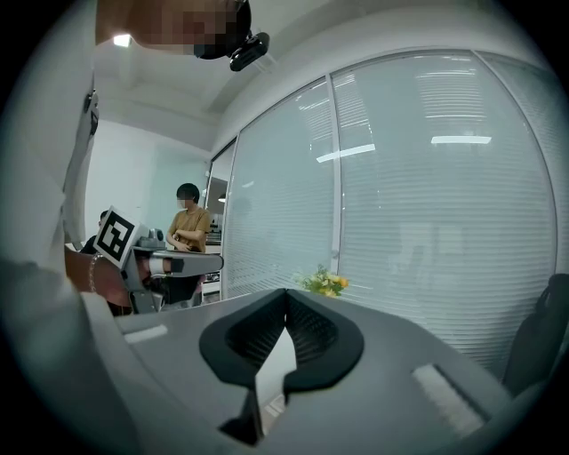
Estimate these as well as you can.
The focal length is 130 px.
(1) Would pixel (292, 248) be more than 1 m from the camera in this shot?
Options: No | Yes
Solution: No
(2) State how much farther from the camera pixel (237, 204) is than pixel (257, 235).
Options: 0.243 m | 0.174 m
Solution: 0.243 m
(3) Now find how far pixel (237, 204) is from pixel (390, 296).
Options: 1.213 m | 1.895 m
Solution: 1.213 m
(4) What is the depth value of pixel (172, 161)?
Options: 1.543 m | 0.877 m
Solution: 1.543 m
(5) For this image, is the camera closer to pixel (348, 148) or not, when compared with pixel (390, 296)?
Options: Yes | No
Solution: No
